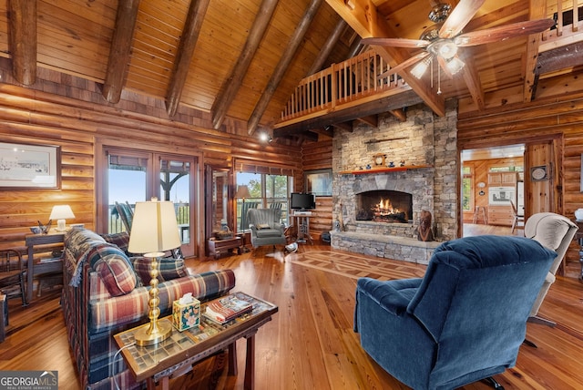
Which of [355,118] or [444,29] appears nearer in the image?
[444,29]

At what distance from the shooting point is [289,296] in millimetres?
3191

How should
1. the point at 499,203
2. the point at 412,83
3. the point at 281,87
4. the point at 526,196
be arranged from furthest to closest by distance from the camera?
the point at 499,203 > the point at 281,87 > the point at 526,196 > the point at 412,83

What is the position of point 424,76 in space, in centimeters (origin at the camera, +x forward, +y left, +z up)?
(385, -210, 187)

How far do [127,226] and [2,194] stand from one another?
60.8 inches

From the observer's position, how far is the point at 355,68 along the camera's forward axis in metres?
4.53

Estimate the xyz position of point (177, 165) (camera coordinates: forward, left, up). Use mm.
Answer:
(5086, 2384, 617)

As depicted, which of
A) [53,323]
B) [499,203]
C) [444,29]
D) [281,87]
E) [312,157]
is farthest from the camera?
[499,203]

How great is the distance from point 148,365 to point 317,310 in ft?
6.61

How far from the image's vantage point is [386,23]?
9.40 ft

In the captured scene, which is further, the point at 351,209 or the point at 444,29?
the point at 351,209

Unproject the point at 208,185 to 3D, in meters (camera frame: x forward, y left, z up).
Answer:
(5.43, 1.86, 0.21)

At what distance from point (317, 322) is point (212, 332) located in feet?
4.85

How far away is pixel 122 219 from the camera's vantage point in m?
3.64

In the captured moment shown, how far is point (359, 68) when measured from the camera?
4.77 meters

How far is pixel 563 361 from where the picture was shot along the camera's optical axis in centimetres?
194

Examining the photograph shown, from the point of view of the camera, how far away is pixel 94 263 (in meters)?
1.47

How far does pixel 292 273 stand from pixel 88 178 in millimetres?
3645

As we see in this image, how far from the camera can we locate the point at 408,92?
405 centimetres

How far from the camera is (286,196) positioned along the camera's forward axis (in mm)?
7246

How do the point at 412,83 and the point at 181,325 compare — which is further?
the point at 412,83

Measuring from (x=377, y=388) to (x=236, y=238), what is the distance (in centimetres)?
418

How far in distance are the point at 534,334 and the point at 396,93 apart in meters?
3.58
